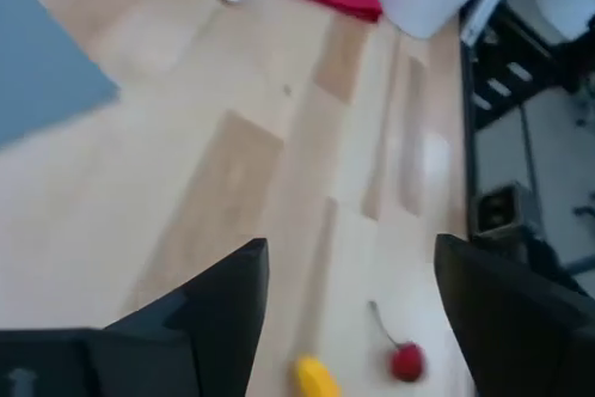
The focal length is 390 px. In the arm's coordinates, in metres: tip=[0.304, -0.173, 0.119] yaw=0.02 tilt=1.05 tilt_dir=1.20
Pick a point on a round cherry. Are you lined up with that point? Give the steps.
Round cherry: at (408, 361)
Spot straight below the gripper: (200, 334)
Offset right in the image ≈ 0.125 m
Offset up in the image ≈ -0.004 m
Image right, in the arm's axes = (cos(yaw), sin(yaw)) = (cos(0.02), sin(0.02)) = (1.000, 0.020)
Image up, in the arm's axes = (-sin(yaw), cos(yaw)) = (-0.020, 1.000)
Move = offset right · image right + offset up · image up = 0.125 · (1.000, 0.020) + (-0.004) · (-0.020, 1.000) = (0.125, -0.002) m
Target = tip + move = (0.304, -0.173) + (0.125, -0.002) = (0.429, -0.175) m
Length of the move = √(0.125² + (-0.002)²) = 0.125 m
Lined up (within 0.02 m)? 0.125 ≥ 0.02, so no
